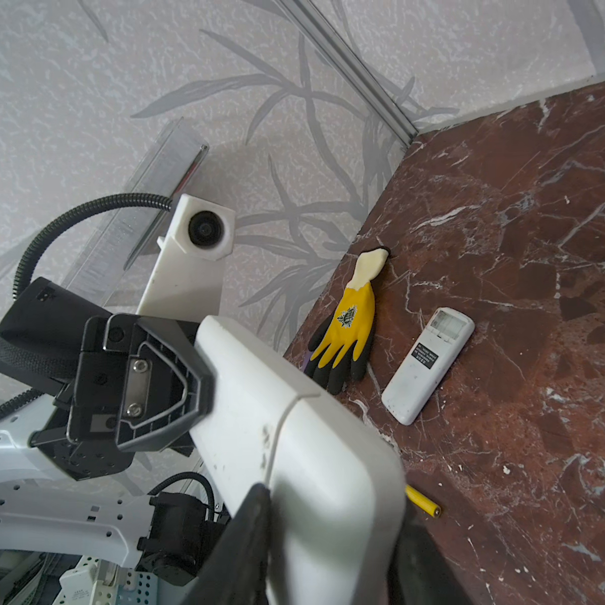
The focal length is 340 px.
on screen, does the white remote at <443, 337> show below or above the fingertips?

In the photo, the white remote at <443, 337> is above the fingertips.

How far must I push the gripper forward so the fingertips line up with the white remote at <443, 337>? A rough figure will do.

11 inches in the pointing direction.

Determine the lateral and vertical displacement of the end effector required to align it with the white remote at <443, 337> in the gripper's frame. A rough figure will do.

Go 6 inches right and 5 inches down.

